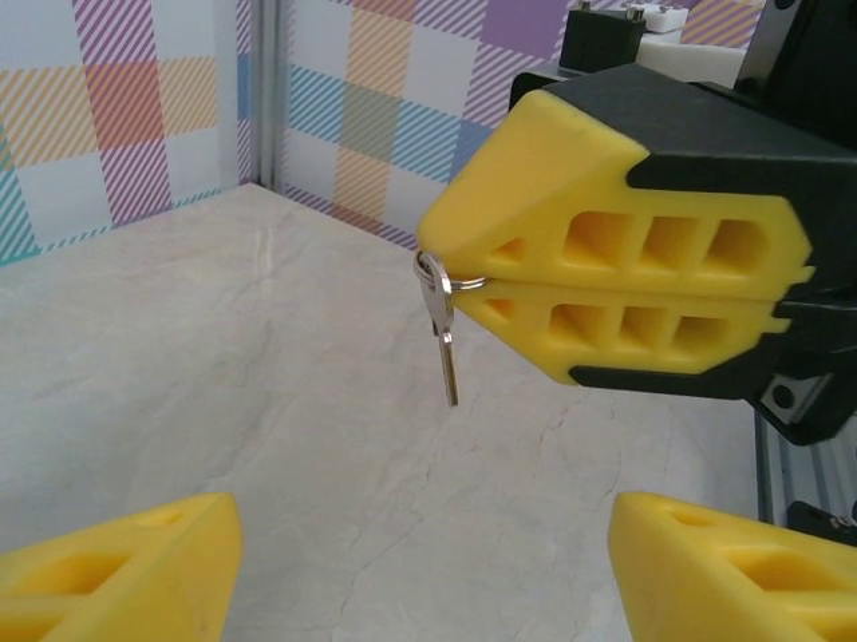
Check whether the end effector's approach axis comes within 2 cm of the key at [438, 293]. no
